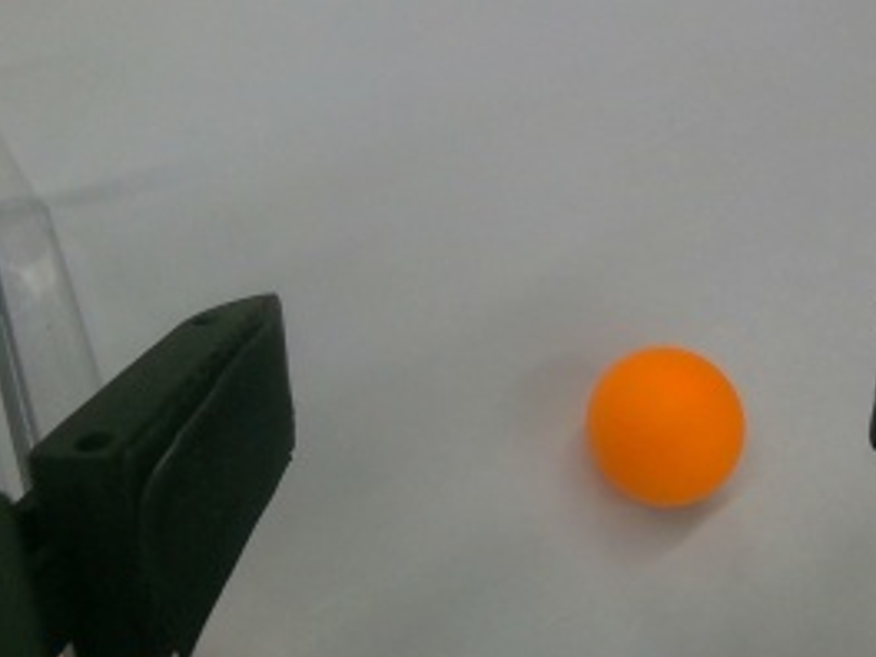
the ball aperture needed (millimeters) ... 39
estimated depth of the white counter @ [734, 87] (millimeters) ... 298
